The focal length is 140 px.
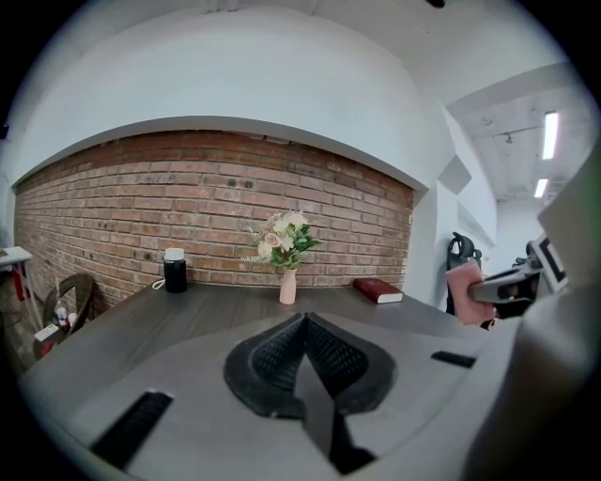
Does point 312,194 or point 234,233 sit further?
point 312,194

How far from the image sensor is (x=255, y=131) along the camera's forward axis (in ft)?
1.596

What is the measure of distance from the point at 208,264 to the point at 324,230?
1.797 feet

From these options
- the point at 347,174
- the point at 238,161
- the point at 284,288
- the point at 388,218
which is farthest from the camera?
the point at 388,218

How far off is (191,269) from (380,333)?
74.1 cm

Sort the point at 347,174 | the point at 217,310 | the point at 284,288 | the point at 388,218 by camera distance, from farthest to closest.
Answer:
the point at 388,218
the point at 347,174
the point at 284,288
the point at 217,310

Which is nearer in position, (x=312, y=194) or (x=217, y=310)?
(x=217, y=310)

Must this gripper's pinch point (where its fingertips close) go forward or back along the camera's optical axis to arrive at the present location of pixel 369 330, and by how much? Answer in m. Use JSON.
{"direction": "forward", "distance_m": 0.236}

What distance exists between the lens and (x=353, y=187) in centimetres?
70.4

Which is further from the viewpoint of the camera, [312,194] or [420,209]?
[420,209]

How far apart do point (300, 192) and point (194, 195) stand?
465mm

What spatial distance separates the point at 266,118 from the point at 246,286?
2.271 ft

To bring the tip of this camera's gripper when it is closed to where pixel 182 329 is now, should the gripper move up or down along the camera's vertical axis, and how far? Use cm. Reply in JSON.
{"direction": "down", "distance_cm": 16.2}

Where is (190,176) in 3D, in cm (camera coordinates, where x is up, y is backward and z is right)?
(28.4, -48.7, -48.5)

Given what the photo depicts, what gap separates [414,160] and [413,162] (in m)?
0.023

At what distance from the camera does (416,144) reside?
2.165 feet

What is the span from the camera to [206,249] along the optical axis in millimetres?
534

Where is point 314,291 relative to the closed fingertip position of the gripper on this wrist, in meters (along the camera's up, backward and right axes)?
(-0.178, -0.516, 0.047)

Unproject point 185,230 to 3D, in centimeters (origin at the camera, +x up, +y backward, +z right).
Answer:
(4.6, -50.3, -49.8)

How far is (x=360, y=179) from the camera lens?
71.2cm

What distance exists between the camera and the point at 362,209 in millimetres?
730

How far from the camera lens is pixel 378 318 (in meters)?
0.418

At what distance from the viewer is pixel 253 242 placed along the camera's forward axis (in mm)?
589

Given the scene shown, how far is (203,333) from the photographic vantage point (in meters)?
0.261

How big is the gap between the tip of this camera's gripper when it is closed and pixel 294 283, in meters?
0.405

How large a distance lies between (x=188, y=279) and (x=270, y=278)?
376 mm

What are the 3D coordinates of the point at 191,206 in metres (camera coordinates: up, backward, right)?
(0.150, -0.502, -0.472)
